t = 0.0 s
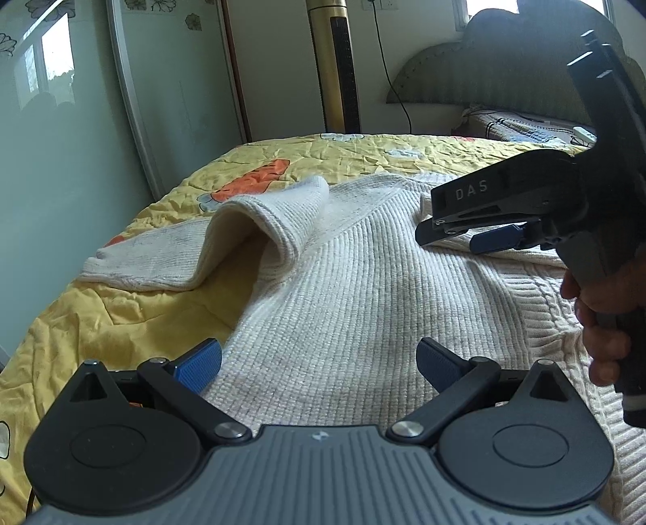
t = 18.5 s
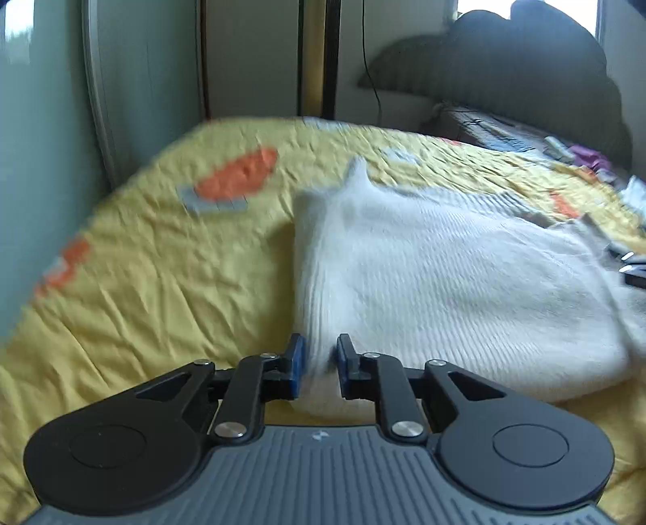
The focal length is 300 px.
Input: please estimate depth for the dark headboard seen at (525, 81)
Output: The camera is 1.087 m from the dark headboard seen at (525, 81).
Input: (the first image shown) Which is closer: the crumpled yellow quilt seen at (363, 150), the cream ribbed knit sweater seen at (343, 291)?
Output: The cream ribbed knit sweater is nearer the lens.
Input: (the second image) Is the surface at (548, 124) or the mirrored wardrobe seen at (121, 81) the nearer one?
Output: It looks like the mirrored wardrobe seen at (121, 81) is nearer.
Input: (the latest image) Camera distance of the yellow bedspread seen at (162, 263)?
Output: Its depth is about 0.263 m.
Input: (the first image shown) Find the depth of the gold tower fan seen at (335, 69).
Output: 0.856 m, roughly.
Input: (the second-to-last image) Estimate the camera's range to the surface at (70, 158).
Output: Around 0.538 m.
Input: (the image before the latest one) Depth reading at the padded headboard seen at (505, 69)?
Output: Close to 1.038 m.
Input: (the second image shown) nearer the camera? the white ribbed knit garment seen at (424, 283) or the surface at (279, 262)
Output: The white ribbed knit garment seen at (424, 283) is the nearer one.
